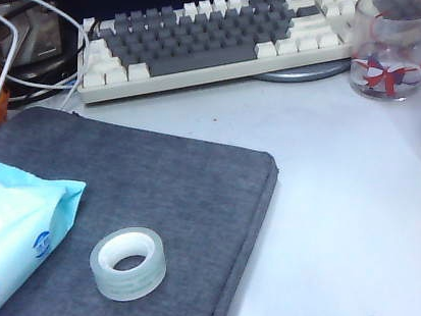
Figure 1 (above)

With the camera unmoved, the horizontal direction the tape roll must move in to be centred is right.
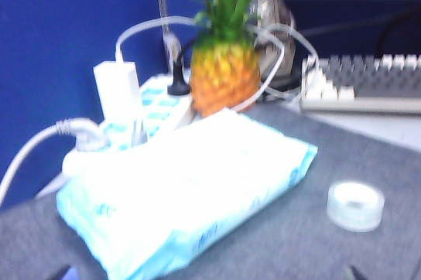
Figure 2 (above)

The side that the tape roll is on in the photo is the right.
